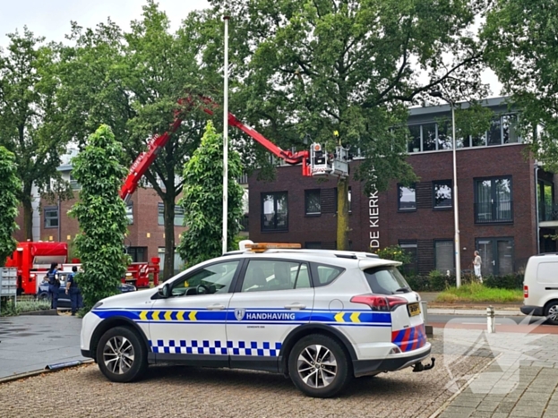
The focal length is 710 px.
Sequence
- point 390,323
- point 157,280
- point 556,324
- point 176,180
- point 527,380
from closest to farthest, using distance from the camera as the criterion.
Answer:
point 390,323, point 527,380, point 556,324, point 157,280, point 176,180

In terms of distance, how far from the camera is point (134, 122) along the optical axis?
108 ft

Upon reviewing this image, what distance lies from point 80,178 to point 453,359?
12.2m

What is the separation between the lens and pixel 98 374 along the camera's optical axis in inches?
393

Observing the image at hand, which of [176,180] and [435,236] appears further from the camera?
[176,180]

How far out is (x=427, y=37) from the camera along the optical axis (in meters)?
30.0

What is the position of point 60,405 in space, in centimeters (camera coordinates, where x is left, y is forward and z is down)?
(245, 787, 221)

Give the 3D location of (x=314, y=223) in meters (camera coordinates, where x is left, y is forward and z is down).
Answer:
(-2.21, 43.62, 0.88)

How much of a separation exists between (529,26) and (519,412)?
22452mm

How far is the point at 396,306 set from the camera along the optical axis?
8111mm

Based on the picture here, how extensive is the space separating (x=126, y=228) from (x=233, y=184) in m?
3.41

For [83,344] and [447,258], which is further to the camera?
[447,258]

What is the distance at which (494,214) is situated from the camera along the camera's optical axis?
38.4 m

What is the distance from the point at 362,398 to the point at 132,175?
2338 centimetres

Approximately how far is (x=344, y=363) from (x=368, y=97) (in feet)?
81.3

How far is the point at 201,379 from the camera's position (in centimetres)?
953

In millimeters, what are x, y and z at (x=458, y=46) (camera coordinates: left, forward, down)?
(-8043, 31787, -7281)

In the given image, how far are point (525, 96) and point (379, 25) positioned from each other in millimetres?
6619

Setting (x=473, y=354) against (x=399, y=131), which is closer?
(x=473, y=354)

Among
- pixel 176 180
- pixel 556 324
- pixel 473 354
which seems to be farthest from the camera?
pixel 176 180

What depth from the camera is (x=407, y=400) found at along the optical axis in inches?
322

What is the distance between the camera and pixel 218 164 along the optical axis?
21230 millimetres

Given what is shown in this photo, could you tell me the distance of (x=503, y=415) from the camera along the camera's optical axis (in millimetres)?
7377
